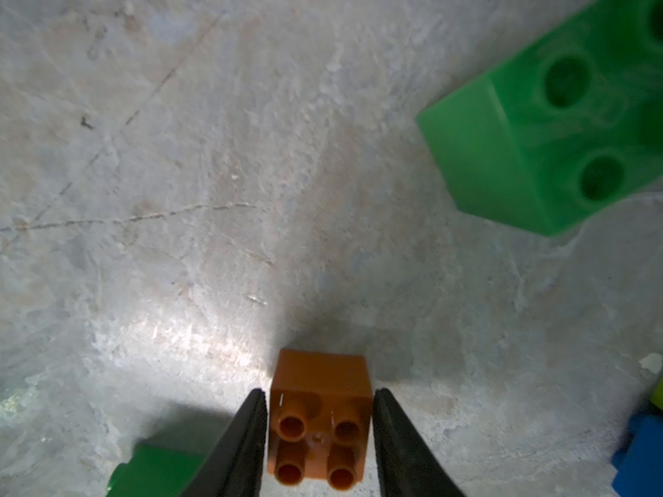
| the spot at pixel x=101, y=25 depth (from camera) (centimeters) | 7.8 |
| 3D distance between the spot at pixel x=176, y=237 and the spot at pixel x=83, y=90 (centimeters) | 5.0 |
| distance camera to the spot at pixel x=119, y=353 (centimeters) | 10.2 |
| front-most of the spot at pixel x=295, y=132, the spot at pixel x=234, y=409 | spot at pixel x=295, y=132 |
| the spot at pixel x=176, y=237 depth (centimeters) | 9.3 |
